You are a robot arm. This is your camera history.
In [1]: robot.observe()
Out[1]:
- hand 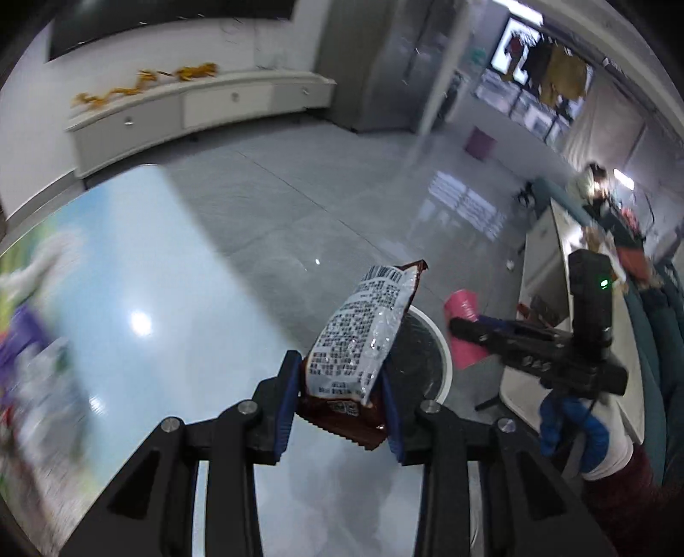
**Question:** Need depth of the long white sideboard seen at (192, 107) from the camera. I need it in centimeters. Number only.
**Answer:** 98.5

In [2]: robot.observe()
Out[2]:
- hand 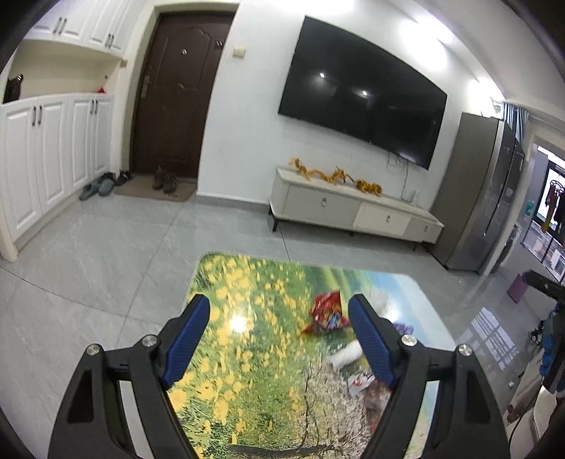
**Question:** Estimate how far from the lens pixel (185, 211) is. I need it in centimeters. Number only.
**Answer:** 153.2

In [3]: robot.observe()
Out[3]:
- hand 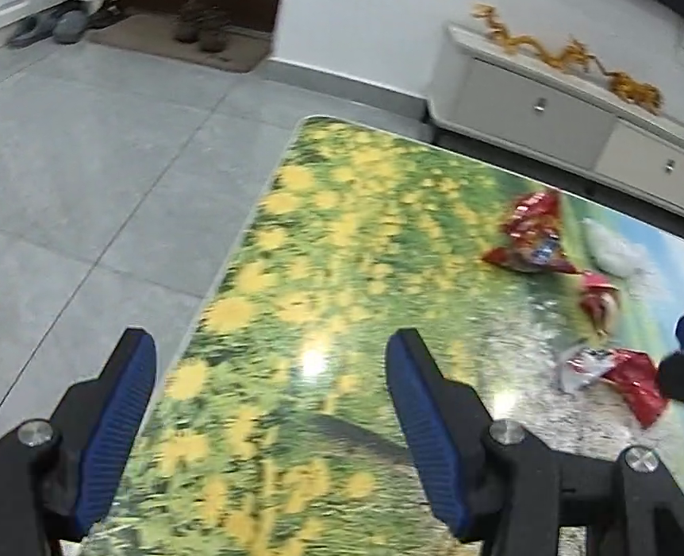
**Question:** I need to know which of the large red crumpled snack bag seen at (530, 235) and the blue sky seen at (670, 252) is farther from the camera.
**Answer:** blue sky

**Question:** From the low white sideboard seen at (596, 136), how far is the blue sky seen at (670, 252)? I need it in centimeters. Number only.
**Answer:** 117.0

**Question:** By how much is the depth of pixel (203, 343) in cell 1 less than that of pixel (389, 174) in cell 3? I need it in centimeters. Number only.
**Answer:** 29.6

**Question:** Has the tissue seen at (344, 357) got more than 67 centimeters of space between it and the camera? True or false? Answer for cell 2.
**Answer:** False

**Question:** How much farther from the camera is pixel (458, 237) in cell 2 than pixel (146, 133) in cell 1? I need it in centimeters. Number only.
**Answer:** 79.1

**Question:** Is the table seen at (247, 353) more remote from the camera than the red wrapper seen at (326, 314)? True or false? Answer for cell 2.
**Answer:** False

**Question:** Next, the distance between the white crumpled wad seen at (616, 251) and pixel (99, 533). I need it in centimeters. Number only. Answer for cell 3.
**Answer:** 47.3

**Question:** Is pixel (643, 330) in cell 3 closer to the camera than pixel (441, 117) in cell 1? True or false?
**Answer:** True

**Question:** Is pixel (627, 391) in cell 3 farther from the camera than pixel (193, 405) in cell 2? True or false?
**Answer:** True

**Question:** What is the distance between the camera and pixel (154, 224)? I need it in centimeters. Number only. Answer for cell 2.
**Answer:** 129.8

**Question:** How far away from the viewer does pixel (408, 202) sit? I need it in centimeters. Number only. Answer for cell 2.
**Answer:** 197.0

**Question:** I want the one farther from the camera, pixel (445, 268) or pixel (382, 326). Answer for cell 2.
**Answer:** pixel (445, 268)

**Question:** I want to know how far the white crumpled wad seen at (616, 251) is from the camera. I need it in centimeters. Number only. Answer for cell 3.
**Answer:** 43.0

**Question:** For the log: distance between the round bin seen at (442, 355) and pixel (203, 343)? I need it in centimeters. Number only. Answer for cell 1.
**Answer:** 44.0

